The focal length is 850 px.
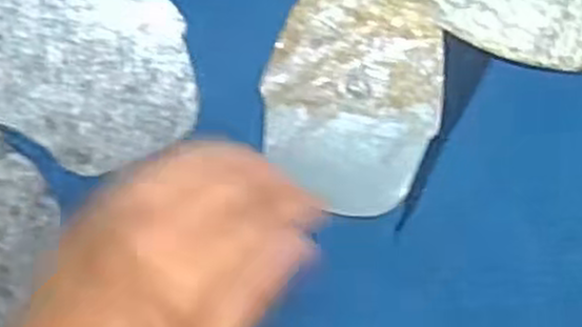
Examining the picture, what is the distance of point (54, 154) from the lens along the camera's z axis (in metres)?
0.45

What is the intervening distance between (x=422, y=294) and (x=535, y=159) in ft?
0.32

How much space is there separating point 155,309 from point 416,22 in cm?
22.3

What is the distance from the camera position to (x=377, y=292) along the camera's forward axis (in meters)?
0.45

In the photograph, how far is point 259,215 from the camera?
1.144 ft

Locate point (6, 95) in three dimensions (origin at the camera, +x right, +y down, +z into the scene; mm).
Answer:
(-147, -36, 448)

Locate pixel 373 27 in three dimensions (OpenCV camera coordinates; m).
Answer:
(0.045, -0.074, 0.455)

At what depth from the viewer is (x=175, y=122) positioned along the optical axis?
454 mm

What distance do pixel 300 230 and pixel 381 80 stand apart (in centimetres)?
12.5

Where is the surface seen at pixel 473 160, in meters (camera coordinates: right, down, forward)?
(0.100, -0.002, 0.460)

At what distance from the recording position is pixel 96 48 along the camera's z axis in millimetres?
453

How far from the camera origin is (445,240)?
0.46 m

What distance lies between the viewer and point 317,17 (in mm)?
455

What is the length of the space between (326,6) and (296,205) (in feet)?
0.46

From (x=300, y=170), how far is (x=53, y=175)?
129mm

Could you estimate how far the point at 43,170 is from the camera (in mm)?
447

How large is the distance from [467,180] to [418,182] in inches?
1.08

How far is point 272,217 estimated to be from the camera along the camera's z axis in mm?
355
